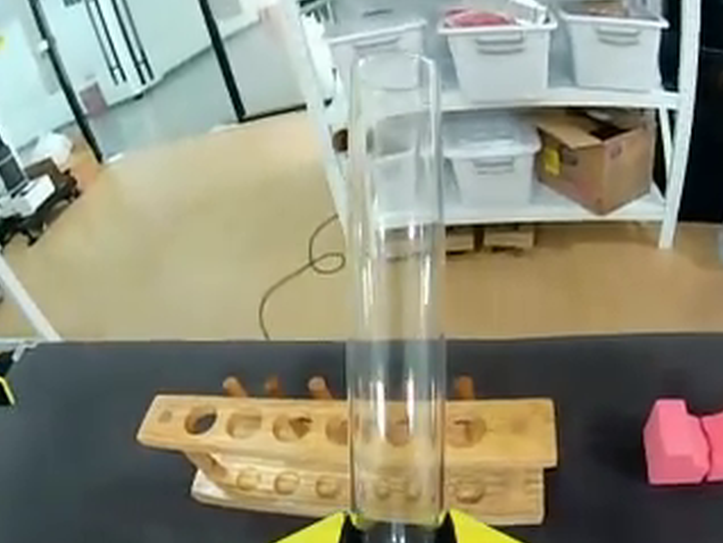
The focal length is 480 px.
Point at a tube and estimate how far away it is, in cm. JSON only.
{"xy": [392, 176], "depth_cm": 10.9}
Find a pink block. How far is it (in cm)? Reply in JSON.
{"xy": [676, 448], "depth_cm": 25.2}
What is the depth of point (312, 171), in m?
2.351
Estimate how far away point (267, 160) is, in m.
2.561
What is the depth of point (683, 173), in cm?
132.8
